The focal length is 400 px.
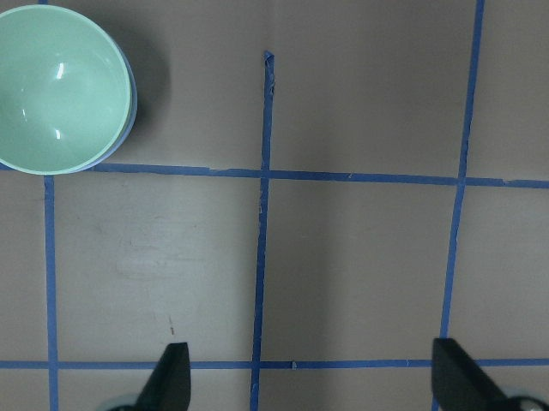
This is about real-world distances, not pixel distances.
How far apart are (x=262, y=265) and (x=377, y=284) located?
0.483 feet

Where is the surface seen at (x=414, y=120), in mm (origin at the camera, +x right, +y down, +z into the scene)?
(164, -103, 472)

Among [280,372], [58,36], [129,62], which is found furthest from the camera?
[280,372]

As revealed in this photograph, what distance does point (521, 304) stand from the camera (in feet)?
1.694

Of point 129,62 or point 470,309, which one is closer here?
point 129,62

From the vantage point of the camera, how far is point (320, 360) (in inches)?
19.80

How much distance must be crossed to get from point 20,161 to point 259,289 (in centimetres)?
28.4

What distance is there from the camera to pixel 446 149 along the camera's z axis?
480 millimetres

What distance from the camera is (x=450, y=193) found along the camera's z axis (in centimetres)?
48.8

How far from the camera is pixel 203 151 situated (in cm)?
45.4

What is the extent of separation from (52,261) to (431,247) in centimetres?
45.1

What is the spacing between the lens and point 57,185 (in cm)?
44.4

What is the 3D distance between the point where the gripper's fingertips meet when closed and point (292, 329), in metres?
0.347

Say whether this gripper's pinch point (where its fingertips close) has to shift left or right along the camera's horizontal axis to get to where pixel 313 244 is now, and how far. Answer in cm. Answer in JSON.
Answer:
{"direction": "right", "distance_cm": 3.2}

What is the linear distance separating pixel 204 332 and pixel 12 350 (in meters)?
0.224

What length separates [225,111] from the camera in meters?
0.450

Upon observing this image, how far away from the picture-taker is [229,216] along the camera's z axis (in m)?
0.467

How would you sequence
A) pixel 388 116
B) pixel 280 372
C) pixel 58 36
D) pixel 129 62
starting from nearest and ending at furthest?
pixel 58 36 → pixel 129 62 → pixel 388 116 → pixel 280 372

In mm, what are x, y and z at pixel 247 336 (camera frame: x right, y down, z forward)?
(-36, 160, 490)

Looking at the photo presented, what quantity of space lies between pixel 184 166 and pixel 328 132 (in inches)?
6.77

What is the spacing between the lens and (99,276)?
0.462 meters

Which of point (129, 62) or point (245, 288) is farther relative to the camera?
point (245, 288)

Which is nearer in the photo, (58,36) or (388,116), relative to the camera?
(58,36)

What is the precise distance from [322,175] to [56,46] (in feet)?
1.013

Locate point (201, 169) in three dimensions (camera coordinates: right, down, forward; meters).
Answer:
(-0.087, -0.043, 0.456)

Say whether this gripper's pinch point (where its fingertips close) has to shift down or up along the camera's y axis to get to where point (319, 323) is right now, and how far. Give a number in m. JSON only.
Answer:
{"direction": "down", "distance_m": 0.088}

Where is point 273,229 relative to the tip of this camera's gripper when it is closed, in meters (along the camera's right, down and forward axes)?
(-0.017, -0.031, 0.314)
